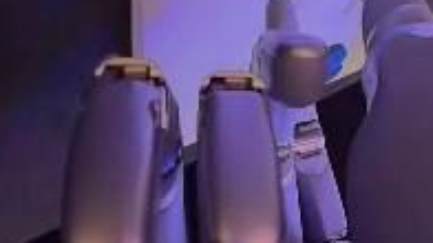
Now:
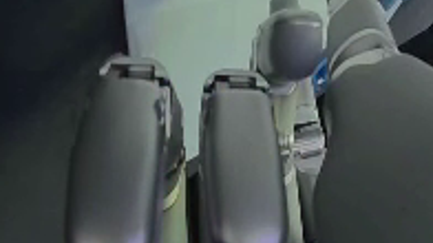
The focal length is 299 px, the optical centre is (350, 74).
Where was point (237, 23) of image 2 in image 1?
[241, 4]
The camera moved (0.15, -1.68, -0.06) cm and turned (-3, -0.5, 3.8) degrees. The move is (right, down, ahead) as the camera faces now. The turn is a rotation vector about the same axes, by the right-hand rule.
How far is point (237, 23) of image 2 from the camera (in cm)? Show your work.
Match in image 1: (241, 4)
Lens distortion: too large to triangulate
Estimated depth ≈ 21.2 cm
